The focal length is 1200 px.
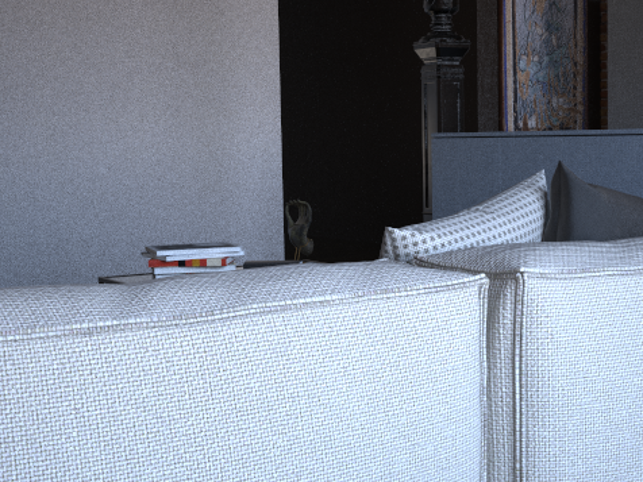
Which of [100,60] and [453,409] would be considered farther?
[100,60]

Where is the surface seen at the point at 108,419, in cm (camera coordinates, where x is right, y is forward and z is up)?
(-24, 134, -20)

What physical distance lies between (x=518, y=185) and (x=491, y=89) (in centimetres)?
602

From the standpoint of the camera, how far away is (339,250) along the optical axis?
8780mm

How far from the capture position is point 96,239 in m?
6.77

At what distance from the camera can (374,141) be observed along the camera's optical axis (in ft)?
30.1

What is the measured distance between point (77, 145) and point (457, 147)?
2.48 meters

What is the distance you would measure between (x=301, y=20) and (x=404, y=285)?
28.5ft

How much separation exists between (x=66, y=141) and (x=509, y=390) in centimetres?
530

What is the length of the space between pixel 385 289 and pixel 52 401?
1.52 feet

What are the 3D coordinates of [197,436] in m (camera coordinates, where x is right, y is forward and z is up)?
(-0.14, 1.39, -0.23)

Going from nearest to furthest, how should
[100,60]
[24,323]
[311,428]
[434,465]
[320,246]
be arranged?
[24,323], [311,428], [434,465], [100,60], [320,246]

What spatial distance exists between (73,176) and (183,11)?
3.80 ft

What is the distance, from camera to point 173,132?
6.96 meters

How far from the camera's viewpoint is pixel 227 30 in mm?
7093

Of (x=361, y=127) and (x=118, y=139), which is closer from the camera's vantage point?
(x=118, y=139)

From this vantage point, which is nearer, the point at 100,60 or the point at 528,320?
the point at 528,320

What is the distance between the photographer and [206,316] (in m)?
1.43

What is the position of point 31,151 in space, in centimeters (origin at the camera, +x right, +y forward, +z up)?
(-158, 655, 49)

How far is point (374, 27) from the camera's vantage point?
909cm

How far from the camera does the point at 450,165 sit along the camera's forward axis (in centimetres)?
518

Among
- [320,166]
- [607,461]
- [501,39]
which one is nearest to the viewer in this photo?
[607,461]

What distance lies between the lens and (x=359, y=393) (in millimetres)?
1508
